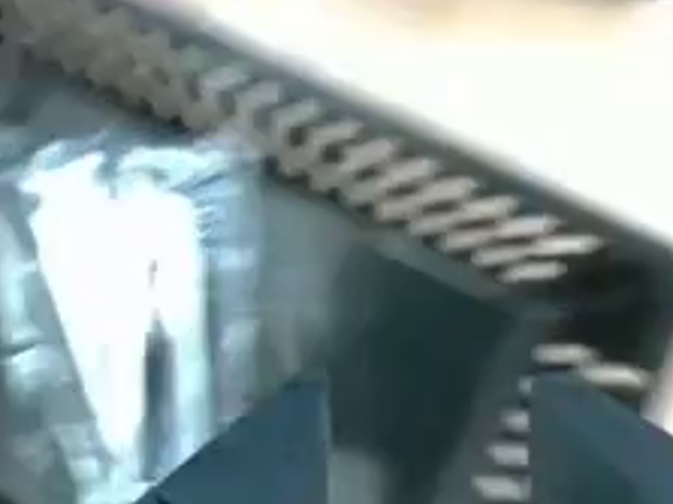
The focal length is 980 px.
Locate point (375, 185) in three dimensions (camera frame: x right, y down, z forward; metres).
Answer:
(0.007, -0.012, 0.176)

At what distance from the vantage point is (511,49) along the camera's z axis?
198mm

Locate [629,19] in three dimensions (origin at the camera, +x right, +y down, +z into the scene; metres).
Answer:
(0.059, -0.047, 0.197)

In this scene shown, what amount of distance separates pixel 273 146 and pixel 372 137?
0.030 metres

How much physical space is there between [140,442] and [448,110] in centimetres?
8.9

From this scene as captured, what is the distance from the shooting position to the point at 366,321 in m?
0.195

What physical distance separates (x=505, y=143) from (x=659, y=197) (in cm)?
3.2

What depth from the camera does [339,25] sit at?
0.660 feet

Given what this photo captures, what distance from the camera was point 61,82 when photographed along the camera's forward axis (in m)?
0.194

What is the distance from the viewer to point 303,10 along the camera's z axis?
202mm

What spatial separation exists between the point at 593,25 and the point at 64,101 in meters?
0.107

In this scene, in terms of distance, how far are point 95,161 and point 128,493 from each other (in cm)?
6.3

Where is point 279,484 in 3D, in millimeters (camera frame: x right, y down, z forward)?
(-5, 18, 77)

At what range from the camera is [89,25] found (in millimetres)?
168

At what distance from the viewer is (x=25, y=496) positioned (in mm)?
192

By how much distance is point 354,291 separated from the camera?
0.195 meters

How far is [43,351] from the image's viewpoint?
0.188m

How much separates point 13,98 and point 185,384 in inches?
2.68
